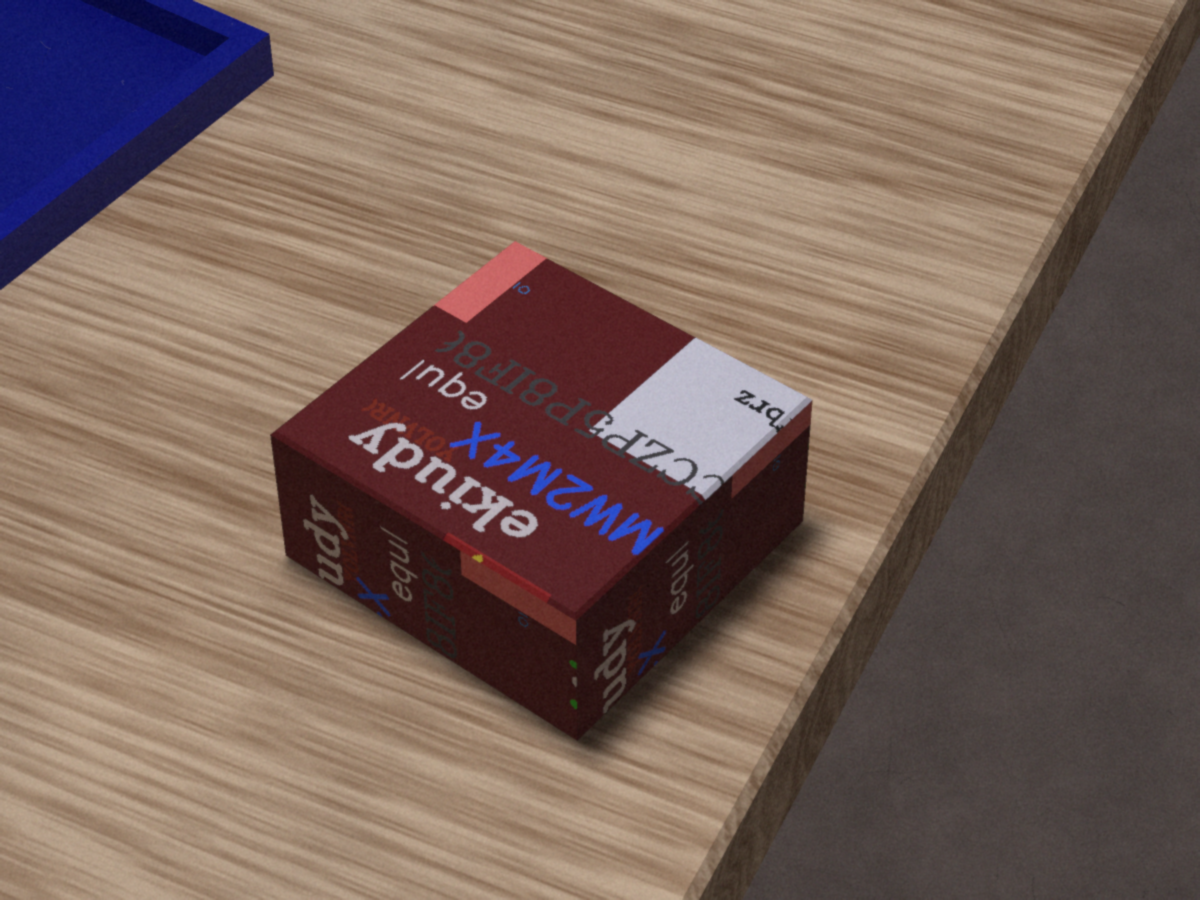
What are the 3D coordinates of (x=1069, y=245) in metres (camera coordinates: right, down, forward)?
(0.100, -0.044, 0.559)

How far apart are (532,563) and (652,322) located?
0.063 metres

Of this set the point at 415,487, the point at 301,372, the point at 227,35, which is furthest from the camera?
the point at 227,35

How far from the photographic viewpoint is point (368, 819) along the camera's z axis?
436 mm

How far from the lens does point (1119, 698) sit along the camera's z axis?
1.439 m

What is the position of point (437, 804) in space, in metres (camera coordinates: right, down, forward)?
(-0.027, 0.059, 0.438)

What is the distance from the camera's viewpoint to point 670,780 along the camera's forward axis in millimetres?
442

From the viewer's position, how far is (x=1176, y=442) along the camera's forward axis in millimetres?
1580

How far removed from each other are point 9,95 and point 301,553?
0.512ft

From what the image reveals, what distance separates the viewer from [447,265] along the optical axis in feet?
1.754

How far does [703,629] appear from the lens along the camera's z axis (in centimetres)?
46.5

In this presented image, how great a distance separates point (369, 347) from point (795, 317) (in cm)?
8.5

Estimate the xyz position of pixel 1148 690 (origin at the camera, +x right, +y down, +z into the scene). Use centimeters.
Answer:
(30.3, 13.3, 144.3)

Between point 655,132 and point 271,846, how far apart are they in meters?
0.200

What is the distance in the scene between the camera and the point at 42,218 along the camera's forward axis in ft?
1.743

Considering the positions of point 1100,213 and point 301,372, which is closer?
point 301,372

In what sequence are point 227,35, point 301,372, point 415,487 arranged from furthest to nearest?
point 227,35 → point 301,372 → point 415,487

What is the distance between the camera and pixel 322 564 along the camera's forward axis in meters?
0.470

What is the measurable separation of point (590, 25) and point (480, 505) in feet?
0.608

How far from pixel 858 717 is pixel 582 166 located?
2.982ft

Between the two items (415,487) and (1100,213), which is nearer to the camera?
(415,487)

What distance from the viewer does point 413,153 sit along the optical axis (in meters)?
0.560

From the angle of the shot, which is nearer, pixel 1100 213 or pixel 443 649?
pixel 443 649
